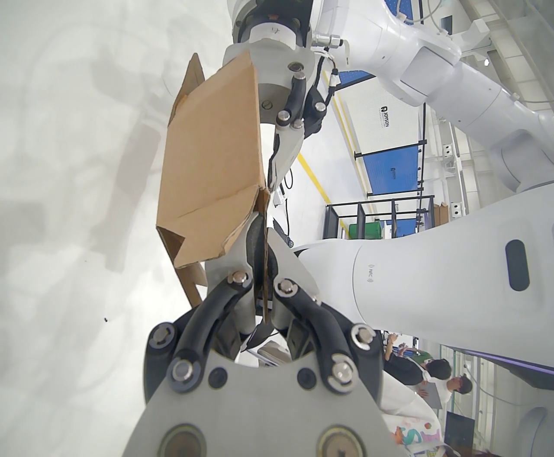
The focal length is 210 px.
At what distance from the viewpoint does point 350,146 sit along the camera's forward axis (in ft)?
11.541

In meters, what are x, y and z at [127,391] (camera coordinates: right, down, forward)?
(-0.151, 0.174, 0.212)

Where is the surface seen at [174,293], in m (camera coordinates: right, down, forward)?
(-0.120, 0.081, 0.271)

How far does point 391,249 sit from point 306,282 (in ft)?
1.428

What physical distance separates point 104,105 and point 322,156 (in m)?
2.539

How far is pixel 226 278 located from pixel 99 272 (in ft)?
0.611

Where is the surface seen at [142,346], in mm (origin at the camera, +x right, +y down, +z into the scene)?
(-141, 132, 232)

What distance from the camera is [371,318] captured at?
17.67 inches

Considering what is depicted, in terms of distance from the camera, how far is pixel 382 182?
3.901 metres

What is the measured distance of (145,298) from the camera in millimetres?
238

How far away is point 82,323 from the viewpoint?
18.5 cm

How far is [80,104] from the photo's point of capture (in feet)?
0.610

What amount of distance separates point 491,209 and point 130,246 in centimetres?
52.5

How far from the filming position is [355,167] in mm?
3729

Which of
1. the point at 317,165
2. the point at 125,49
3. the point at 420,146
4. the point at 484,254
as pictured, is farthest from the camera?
the point at 420,146

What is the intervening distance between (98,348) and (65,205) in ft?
0.462

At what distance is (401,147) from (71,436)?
427.9cm

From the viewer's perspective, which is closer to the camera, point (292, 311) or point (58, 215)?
point (292, 311)

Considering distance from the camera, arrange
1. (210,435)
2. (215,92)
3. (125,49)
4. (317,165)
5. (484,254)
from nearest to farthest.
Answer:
(210,435) → (215,92) → (125,49) → (484,254) → (317,165)

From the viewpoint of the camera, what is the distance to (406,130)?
314.7cm

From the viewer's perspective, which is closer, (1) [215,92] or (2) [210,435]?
(2) [210,435]

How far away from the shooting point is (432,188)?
4133mm

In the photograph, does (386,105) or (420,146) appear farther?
(420,146)
